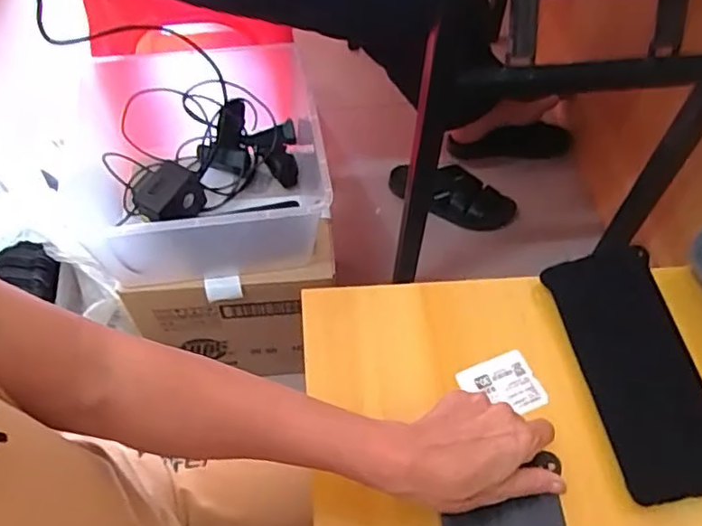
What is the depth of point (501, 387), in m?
0.480
